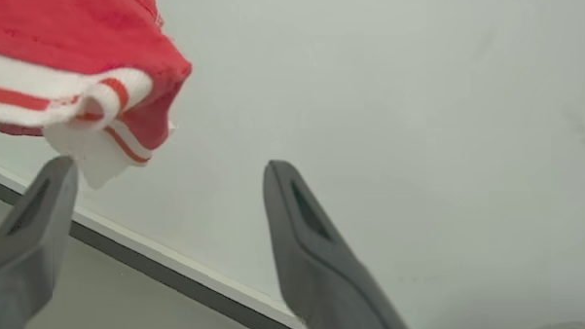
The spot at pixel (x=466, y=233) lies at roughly 587 millimetres from the camera.
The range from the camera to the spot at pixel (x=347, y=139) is 577 millimetres.
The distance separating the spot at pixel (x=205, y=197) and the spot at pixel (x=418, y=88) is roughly 312 millimetres.
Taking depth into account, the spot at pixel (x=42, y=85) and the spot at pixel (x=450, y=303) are 611 millimetres apart.
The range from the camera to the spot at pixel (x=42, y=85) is 104 millimetres.
